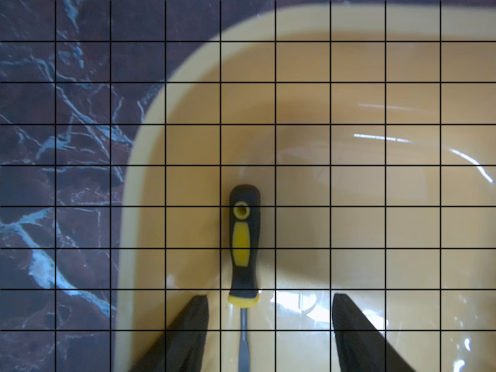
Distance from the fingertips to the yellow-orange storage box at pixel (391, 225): 3 inches.
